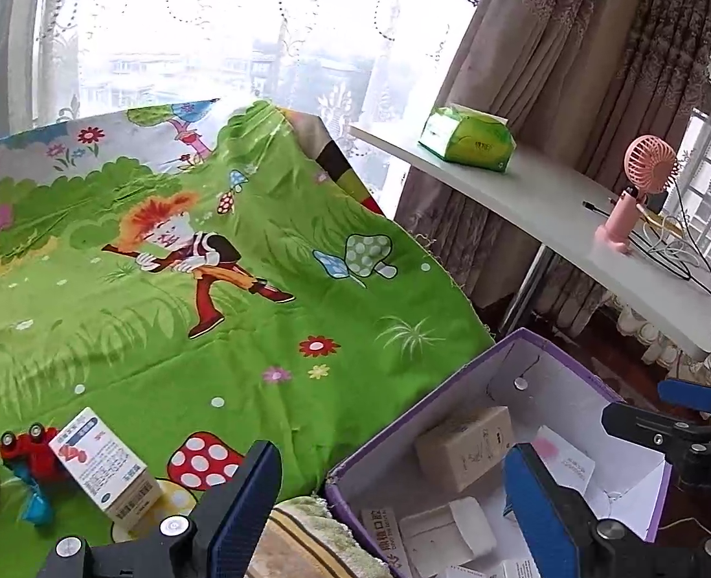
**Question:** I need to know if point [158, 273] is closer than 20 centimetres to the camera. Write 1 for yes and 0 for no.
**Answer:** 0

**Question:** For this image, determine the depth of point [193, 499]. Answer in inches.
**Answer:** 9 inches

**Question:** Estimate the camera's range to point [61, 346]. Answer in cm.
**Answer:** 29 centimetres

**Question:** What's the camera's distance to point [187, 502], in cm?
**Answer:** 22 centimetres

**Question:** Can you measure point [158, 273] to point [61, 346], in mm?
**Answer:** 142 millimetres

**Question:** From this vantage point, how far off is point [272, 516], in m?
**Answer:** 0.21 metres

